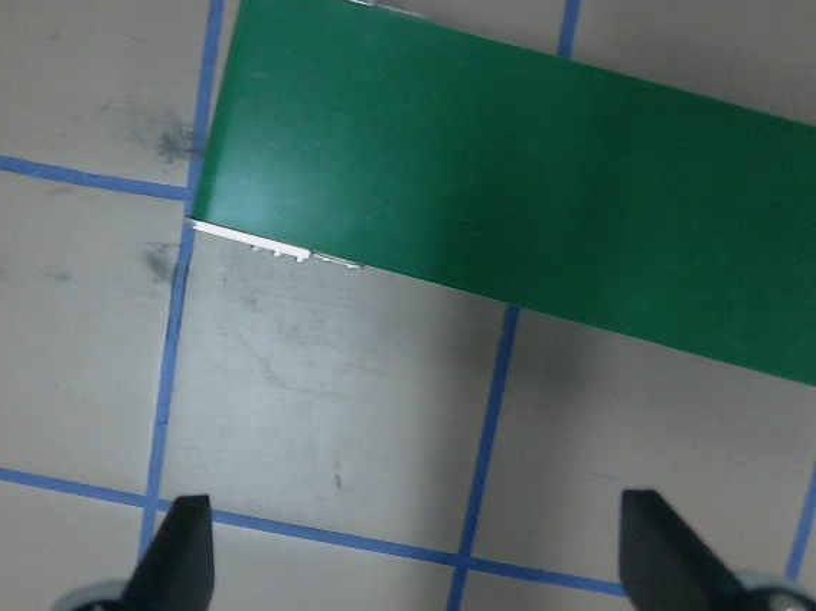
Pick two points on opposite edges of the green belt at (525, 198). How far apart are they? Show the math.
True span ≈ 14.6 cm
Edge pixels: (499, 298), (563, 60)
Span in pixels = √((563 - 499)² + (298 - 60)²) = 246 px
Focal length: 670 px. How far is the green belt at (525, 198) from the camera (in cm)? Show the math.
Distance = focal length · true span / span in pixels = 670 · 14.6 / 246 = 39.8 cm
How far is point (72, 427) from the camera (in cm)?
50.7
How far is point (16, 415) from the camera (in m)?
0.508
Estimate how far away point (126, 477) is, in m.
0.510
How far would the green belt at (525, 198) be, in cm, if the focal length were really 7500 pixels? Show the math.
Distance = focal length · true span / span in pixels = 7500 · 14.6 / 246 = 445.1 cm
